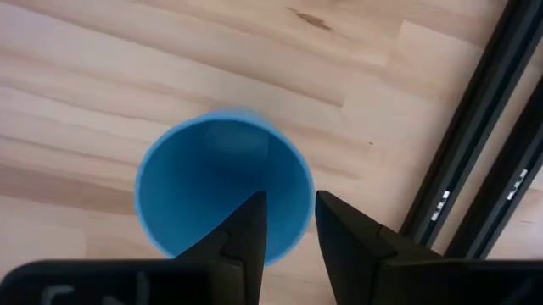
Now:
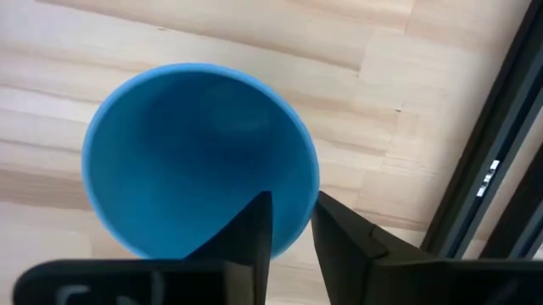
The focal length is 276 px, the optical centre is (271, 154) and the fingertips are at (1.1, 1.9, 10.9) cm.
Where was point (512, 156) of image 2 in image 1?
[459, 189]
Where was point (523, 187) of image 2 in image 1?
[469, 215]
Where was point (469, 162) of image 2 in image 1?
[427, 188]
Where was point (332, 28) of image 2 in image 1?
[320, 70]
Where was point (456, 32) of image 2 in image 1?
[421, 84]
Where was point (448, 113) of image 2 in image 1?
[411, 148]
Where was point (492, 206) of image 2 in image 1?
[443, 229]
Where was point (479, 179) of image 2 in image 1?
[434, 205]
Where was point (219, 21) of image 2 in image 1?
[226, 56]
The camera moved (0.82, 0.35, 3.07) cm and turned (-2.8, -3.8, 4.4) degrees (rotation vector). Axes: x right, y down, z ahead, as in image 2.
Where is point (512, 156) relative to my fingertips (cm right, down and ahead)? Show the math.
Match in image 1: (459, 189)
Lens distortion: small
Without the rotation = (459, 189) rotated by (2.8, 3.8, -4.4) degrees = (488, 161)
Parallax in x = 488 − 512 = -24 px
Pixels from centre = 488 − 271 = 217 px
Depth = (focal length × move right − pixels from centre × move ahead) ÷ parallax = (276 × 0.82 − 217 × 3.07) ÷ (-24) = (226.32 − 666.19) ÷ (-24) = -439.87 ÷ (-24) = 18.3 cm
Right of the camera ≈ 16.3 cm
Down from the camera ≈ 0.1 cm
From the fingertips = (right, down, depth) − fingertips = (16.3, 0.1, 18.3) − (1.1, 1.9, 10.9) = (15.2, -1.8, 7.4) cm
Would the fingertips close on that exact spot? no
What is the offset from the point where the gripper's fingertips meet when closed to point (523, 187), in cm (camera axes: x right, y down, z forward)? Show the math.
Match in image 1: (469, 215)
Lens distortion: small
Without the rotation = (469, 215) rotated by (2.8, 3.8, -4.4) degrees = (500, 187)
Parallax in x = 500 − 523 = -23 px
Pixels from centre = 500 − 271 = 229 px
Depth = (focal length × move right − pixels from centre × move ahead) ÷ parallax = (276 × 0.82 − 229 × 3.07) ÷ (-23) = (226.32 − 703.03) ÷ (-23) = -476.71 ÷ (-23) = 20.7 cm
Right of the camera ≈ 19.2 cm
Down from the camera ≈ 2.5 cm
From the fingertips = (right, down, depth) − fingertips = (19.2, 2.5, 20.7) − (1.1, 1.9, 10.9) = (18.1, 0.6, 9.8) cm
Would the fingertips close on that exact spot? no
